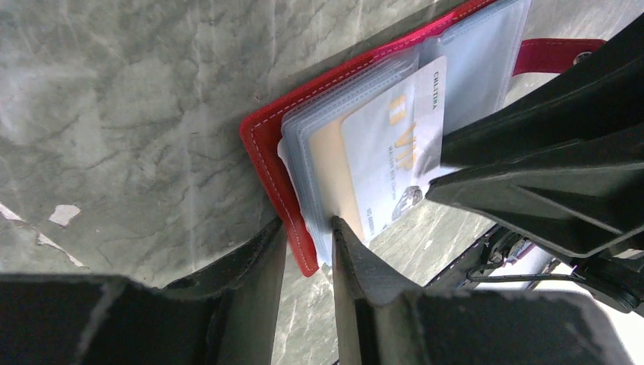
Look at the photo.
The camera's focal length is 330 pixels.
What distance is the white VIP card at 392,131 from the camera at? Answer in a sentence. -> It's 13.7cm away.
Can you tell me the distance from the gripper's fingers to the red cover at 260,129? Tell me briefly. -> 5.3cm, roughly.
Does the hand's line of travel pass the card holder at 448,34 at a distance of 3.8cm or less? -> No.
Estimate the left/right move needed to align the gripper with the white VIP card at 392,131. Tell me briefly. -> Something like 3.5cm right.
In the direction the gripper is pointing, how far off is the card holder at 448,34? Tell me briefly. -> Still 5.5cm.
